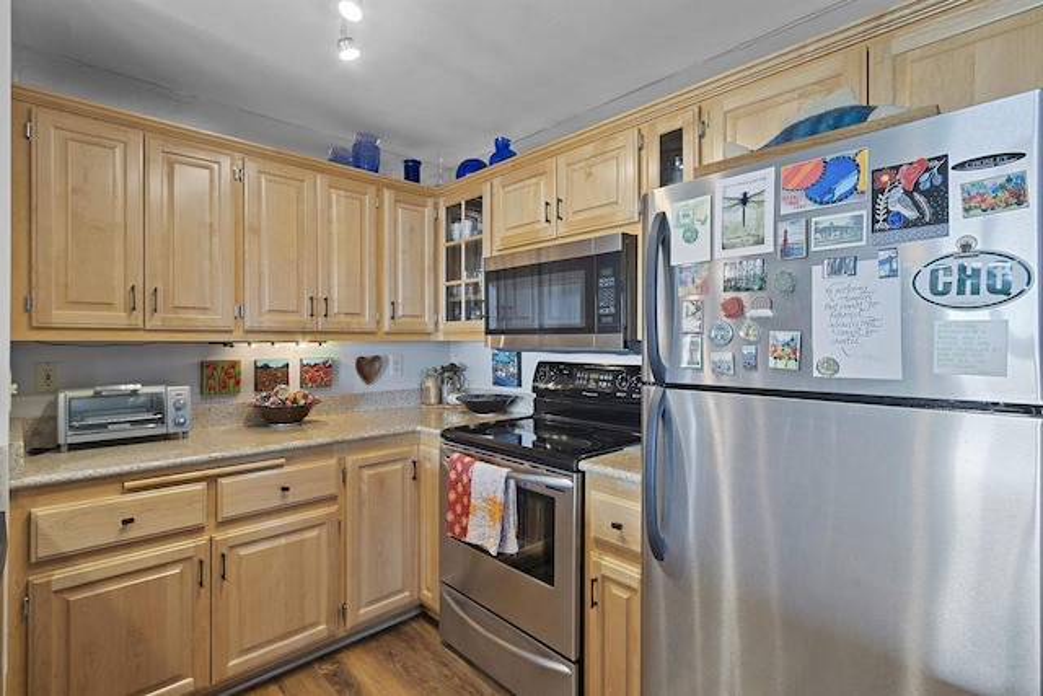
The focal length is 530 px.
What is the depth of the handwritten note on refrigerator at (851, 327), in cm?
101.8
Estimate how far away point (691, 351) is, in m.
1.273
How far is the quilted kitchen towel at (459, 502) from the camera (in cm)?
209.6
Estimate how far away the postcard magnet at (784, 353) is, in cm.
111.8
